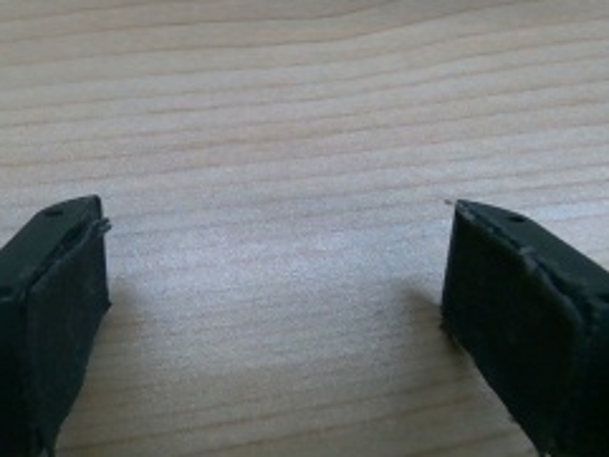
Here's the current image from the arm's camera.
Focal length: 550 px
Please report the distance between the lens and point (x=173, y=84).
128 mm

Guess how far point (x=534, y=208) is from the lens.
125 mm

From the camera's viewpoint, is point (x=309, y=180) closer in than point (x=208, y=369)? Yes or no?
No

